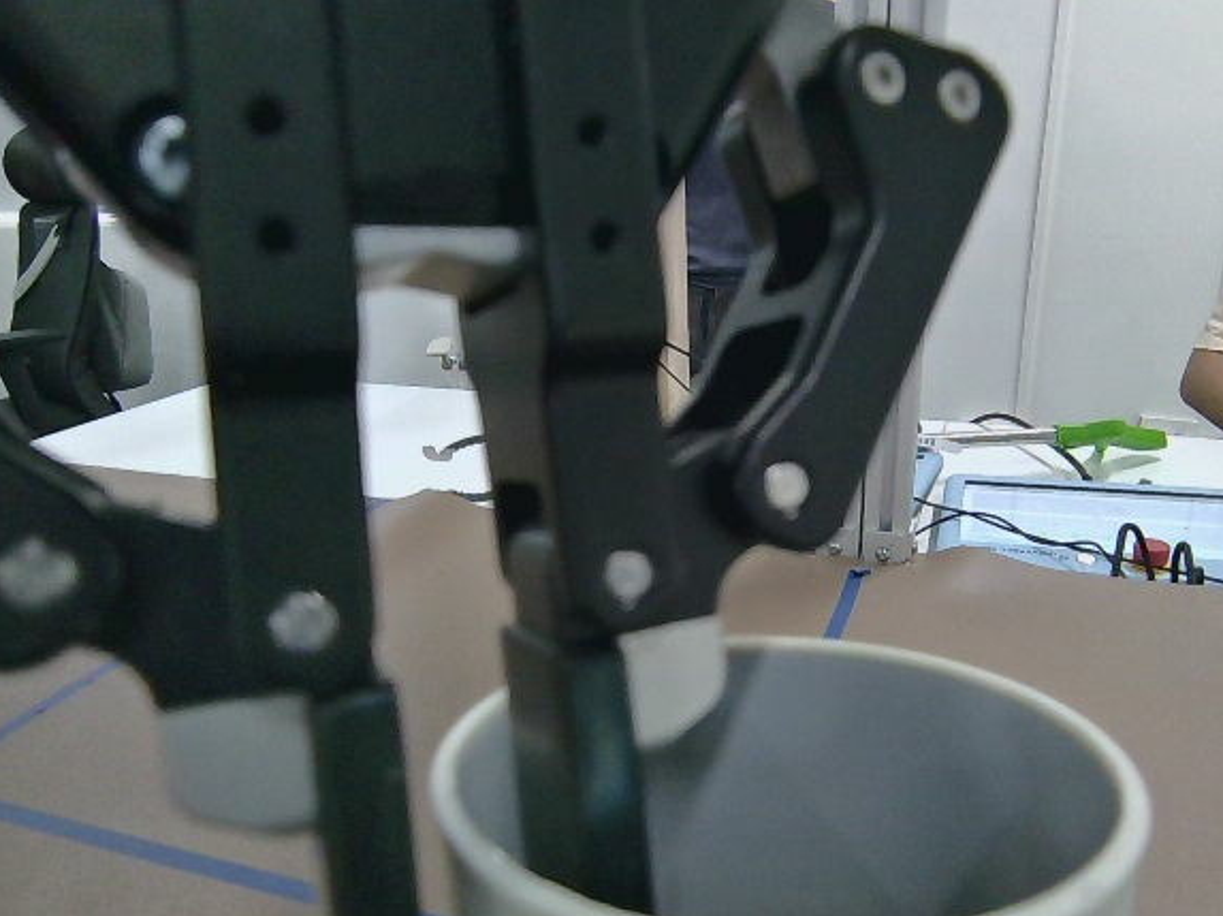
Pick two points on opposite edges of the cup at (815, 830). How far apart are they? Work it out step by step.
Actual span ~ 7.9 cm
Edges: (445, 830), (1149, 830)
Span in pixels = 1149 - 445 = 704 px
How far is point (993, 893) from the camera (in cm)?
14.4
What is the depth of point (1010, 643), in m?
0.575
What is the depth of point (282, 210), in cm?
8.8
